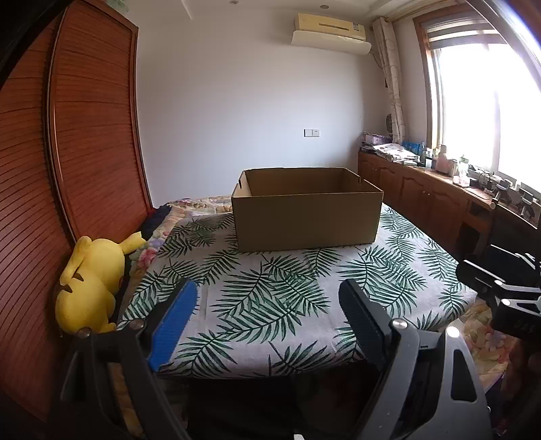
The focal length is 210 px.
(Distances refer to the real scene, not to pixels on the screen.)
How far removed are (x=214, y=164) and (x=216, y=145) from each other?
0.218 m

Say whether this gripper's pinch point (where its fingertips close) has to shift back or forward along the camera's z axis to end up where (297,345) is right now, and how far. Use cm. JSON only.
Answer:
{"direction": "forward", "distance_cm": 9.6}

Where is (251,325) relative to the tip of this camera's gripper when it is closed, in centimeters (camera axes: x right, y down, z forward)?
(-2.4, 10.6, 13.4)

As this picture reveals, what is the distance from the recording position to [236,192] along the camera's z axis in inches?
16.63

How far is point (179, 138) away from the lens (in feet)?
6.418

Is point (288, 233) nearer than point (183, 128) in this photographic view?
Yes

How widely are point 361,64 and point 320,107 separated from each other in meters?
0.834

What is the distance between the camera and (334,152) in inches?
86.78

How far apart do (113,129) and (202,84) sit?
4.409 feet

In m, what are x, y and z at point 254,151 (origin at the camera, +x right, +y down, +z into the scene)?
(-0.159, -0.784, 2.126)

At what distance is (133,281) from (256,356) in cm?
63.6

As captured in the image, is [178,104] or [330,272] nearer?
[330,272]

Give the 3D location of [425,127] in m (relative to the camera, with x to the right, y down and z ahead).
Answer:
(1.533, -0.954, 1.436)

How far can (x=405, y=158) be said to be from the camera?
1.513m

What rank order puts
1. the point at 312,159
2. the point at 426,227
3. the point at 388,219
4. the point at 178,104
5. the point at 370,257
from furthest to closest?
the point at 312,159 → the point at 178,104 → the point at 426,227 → the point at 388,219 → the point at 370,257

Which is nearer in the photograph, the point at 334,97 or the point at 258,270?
the point at 258,270

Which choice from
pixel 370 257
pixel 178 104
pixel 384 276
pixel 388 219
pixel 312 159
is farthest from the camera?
pixel 312 159

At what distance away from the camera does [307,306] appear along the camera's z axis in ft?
0.959

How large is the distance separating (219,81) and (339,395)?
2433 mm

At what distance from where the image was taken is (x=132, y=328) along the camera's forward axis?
65 millimetres

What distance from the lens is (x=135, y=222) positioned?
41.04 inches

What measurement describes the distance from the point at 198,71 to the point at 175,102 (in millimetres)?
416

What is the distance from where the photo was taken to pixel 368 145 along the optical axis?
6.589 ft

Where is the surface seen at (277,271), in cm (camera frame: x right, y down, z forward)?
(1.5, 8.5, 37.2)

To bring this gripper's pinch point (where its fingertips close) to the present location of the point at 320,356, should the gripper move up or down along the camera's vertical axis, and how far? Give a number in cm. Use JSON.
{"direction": "down", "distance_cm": 12.6}

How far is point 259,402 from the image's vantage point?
31.3cm

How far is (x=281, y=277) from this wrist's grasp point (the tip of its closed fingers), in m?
0.234
